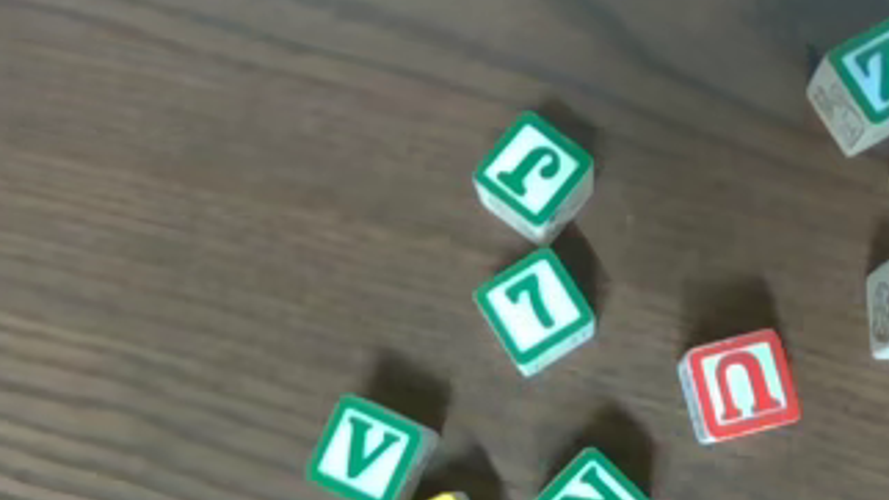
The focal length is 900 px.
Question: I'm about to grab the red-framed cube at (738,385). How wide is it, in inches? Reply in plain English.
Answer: The width across the red-framed cube at (738,385) works out to 1.3 inches.

